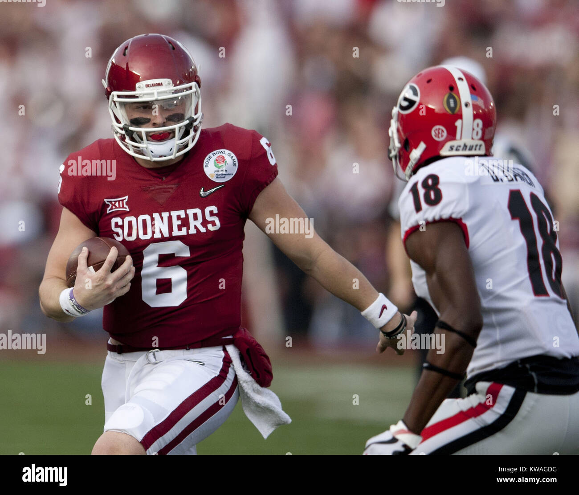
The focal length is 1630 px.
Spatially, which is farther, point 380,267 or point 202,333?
point 380,267

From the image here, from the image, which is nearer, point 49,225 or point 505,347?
point 505,347

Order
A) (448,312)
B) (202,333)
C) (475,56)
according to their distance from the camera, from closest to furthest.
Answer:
(448,312) < (202,333) < (475,56)

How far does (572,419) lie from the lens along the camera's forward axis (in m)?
5.17

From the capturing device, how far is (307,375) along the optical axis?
15523mm

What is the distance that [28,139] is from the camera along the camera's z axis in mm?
19187

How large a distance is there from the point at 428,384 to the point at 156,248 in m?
1.87

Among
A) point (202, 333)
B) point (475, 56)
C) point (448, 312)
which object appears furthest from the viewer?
point (475, 56)

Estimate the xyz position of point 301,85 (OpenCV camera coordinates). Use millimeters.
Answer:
(138, -1823, 18328)

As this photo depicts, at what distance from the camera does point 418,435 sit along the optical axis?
4957 mm

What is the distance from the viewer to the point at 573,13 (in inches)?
701

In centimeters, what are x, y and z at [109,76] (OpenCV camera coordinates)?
(-74, -71, 673)

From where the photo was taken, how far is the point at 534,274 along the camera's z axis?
5410mm

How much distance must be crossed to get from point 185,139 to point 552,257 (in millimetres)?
1685

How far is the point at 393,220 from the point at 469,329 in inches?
242

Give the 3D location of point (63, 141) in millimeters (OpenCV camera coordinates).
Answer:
(-2613, -1220, 18844)

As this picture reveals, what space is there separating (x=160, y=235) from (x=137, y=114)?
1.67ft

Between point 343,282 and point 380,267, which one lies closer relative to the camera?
point 343,282

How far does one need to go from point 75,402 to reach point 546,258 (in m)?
8.34

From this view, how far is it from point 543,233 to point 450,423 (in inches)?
29.0

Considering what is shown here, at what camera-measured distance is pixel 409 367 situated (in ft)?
54.9

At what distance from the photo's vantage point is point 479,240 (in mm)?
5426

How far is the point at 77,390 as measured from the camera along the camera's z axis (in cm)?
1430
